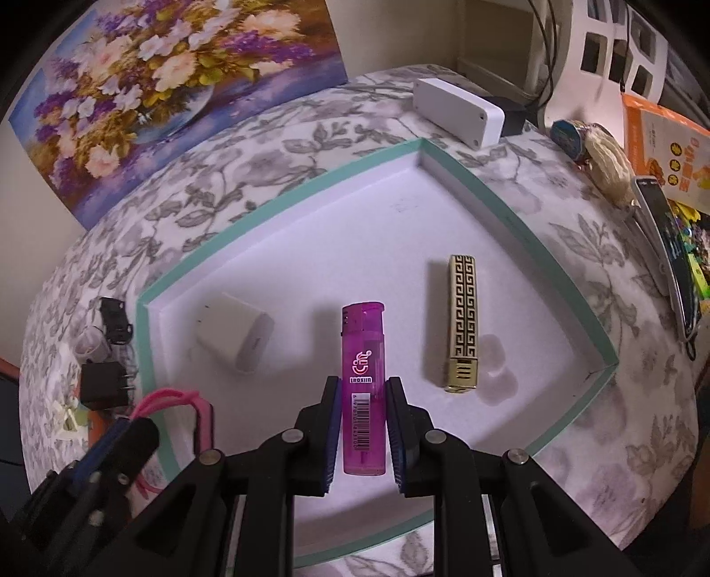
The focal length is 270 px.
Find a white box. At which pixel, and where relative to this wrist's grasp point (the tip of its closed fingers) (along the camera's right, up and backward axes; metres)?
(460, 111), offset (0.100, 0.240, -0.079)

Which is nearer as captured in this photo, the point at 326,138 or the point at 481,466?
the point at 481,466

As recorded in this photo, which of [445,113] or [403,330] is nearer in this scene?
[403,330]

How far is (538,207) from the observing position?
193 mm

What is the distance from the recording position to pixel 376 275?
0.19m

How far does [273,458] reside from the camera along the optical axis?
0.226 ft

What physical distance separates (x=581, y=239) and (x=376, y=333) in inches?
8.21

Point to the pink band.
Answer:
(200, 407)

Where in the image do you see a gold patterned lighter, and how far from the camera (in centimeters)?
(462, 323), 14.4 centimeters

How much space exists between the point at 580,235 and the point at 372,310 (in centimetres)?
20.7

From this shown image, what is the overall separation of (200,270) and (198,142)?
303 mm

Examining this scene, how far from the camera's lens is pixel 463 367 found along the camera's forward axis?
136mm

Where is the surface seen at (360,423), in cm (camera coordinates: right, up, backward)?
(0.0, -4.9, -11.5)

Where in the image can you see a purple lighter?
(363, 354)

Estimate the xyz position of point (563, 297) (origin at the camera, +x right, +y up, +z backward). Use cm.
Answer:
(13.5, 1.0, -14.4)

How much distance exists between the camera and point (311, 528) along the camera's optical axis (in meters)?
0.13

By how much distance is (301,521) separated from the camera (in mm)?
134

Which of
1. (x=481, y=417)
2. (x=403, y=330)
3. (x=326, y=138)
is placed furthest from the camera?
(x=326, y=138)

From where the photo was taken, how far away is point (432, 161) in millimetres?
205

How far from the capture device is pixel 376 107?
0.911 feet
